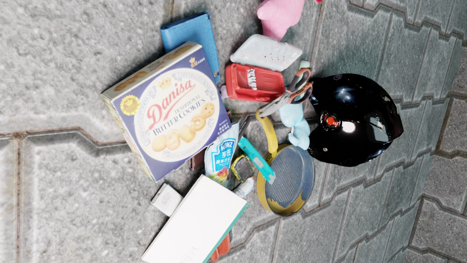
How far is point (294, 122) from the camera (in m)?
0.990
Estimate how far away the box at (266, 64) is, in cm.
88.6
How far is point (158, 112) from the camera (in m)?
0.683
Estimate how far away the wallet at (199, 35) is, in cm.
73.9
